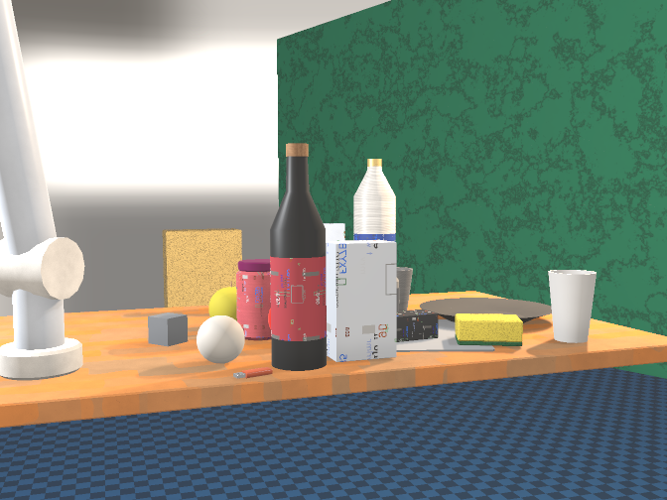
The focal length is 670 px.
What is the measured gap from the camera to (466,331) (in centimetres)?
103.0

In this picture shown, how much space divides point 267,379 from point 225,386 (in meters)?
0.055

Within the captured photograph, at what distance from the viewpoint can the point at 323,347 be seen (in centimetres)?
90.7

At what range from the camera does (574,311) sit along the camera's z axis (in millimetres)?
1052

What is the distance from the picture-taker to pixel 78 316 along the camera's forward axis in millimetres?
1309

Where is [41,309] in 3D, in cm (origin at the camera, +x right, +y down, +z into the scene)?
(-37.8, 7.6, 85.7)

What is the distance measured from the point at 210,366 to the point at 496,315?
1.489ft

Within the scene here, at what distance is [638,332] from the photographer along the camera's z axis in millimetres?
1140

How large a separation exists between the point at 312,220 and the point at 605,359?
492 millimetres

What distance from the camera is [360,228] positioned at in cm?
139.5

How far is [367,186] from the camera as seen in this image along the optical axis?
4.566ft

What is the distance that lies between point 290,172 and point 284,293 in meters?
0.161

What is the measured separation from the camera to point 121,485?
7.557 feet

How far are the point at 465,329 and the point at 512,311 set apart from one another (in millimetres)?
313

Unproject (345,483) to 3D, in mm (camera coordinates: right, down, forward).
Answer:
(43, 810, 2330)

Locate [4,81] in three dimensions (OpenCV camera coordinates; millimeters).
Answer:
(-393, -201, 791)

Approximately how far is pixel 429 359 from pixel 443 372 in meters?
0.036

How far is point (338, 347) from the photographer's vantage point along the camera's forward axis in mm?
922
